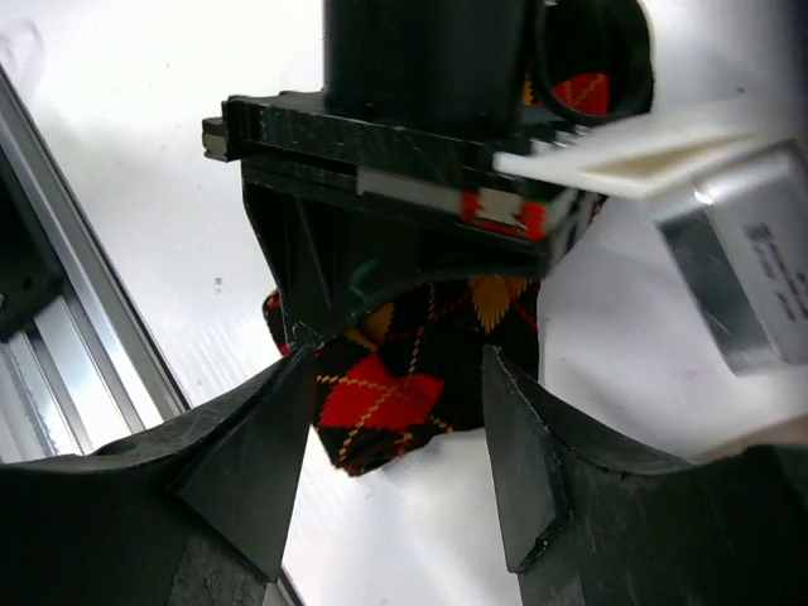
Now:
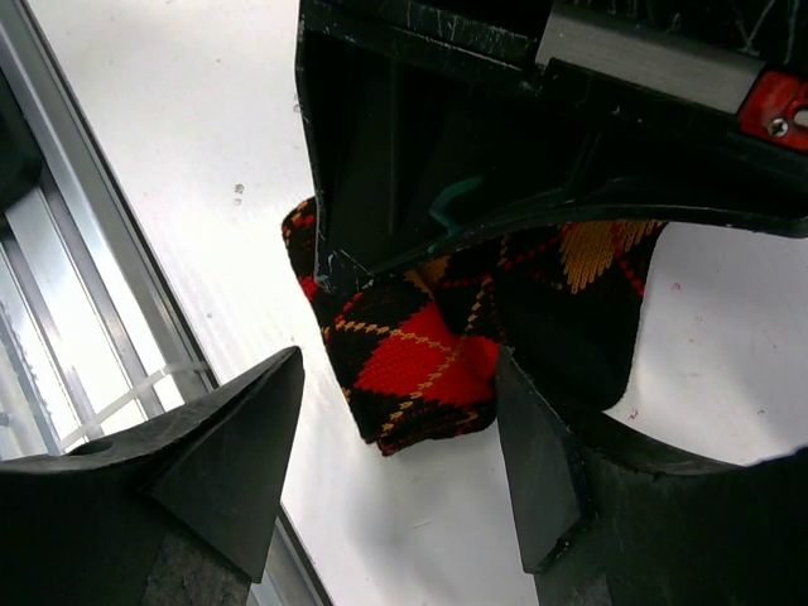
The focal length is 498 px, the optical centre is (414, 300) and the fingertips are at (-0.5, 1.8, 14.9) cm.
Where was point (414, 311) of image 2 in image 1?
[356, 362]
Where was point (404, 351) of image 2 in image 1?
[350, 393]
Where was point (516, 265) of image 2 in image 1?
[442, 317]
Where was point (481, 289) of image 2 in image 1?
[418, 338]
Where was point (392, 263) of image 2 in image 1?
[334, 327]
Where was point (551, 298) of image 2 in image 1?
[471, 338]
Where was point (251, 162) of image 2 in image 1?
[228, 261]
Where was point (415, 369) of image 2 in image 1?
[359, 405]
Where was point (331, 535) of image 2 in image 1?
[304, 552]
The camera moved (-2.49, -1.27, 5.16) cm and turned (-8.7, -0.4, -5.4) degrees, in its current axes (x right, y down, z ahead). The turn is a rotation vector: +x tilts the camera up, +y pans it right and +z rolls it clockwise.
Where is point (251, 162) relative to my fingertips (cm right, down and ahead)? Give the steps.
In image 1: (228, 261)
Lens distortion: small
With the camera's turn undone = (228, 261) rotated by (8.7, 0.4, 5.4) degrees = (235, 166)
Shift in x = 235 - 251 = -16 px
Pixels from centre = 235 - 414 = -179 px
Depth = (focal length × move right - pixels from centre × move ahead) / shift = (498 × (-2.49) - (-179) × 5.16) / (-16) = (-1240.02 - (-923.64)) / (-16) = -316.38 / (-16) = 19.8 cm
Right of the camera = (x - centre x) × depth / focal length = (251 - 414) × 19.8 / 498 = -6.5 cm
Down from the camera = (y - centre y) × depth / focal length = (162 - 300) × 19.8 / 498 = -5.5 cm
From the fingertips = (right, down, depth) - fingertips = (-6.5, -5.5, 19.8) - (-0.5, 1.8, 14.9) = (-6.0, -7.3, 4.9) cm
Between the fingers? no
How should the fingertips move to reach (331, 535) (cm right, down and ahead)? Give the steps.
In image 1: (304, 552)
Lens distortion: small
With the camera's turn undone = (304, 552) rotated by (8.7, 0.4, 5.4) degrees = (296, 453)
Shift in y = 453 - 535 = -82 px
Pixels from centre = 453 - 300 = 153 px
Depth = (focal length × move down - pixels from centre × move ahead) / shift = (498 × (-1.27) - 153 × 5.16) / (-82) = (-632.46 - 789.48) / (-82) = -1421.94 / (-82) = 17.3 cm
Right of the camera = (x - centre x) × depth / focal length = (331 - 414) × 17.3 / 498 = -2.9 cm
Down from the camera = (y - centre y) × depth / focal length = (535 - 300) × 17.3 / 498 = 8.2 cm
From the fingertips = (right, down, depth) - fingertips = (-2.9, 8.2, 17.3) - (-0.5, 1.8, 14.9) = (-2.4, 6.4, 2.4) cm
Between the fingers? no
